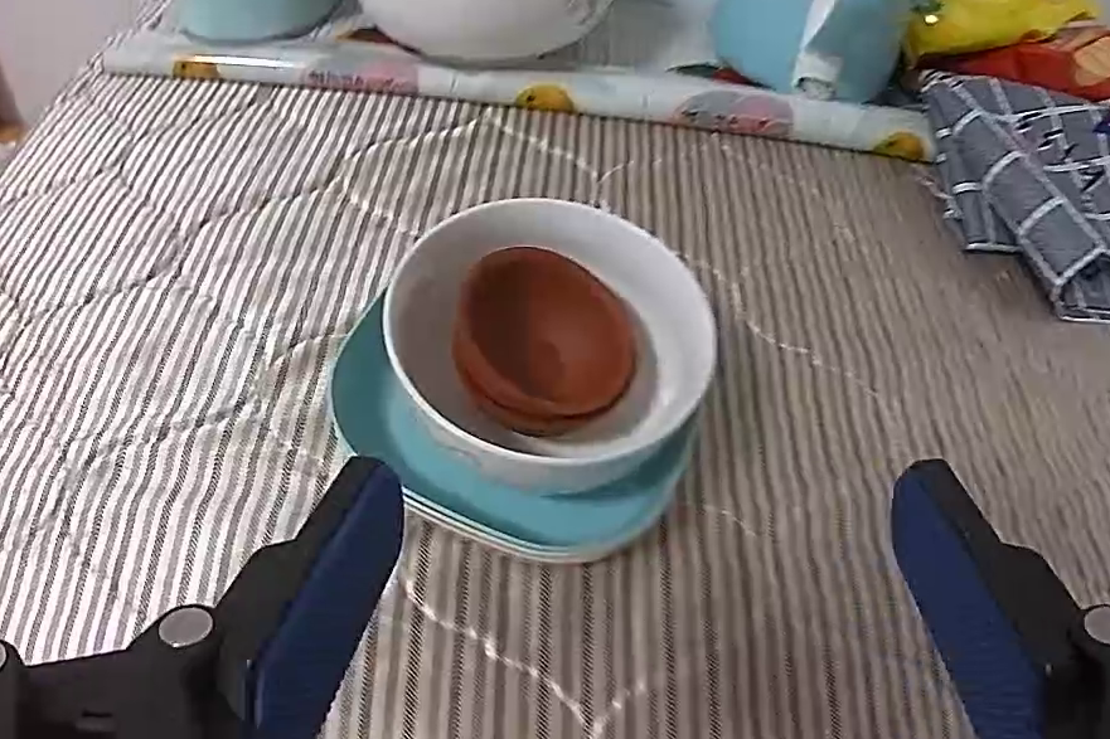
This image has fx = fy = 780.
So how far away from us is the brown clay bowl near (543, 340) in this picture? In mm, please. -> approximately 303 millimetres
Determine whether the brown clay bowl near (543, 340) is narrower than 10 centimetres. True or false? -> true
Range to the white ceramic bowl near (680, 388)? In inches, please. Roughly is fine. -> approximately 11 inches
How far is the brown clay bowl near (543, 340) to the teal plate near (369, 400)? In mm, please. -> approximately 75 millimetres
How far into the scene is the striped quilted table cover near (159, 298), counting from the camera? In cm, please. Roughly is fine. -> approximately 34 centimetres
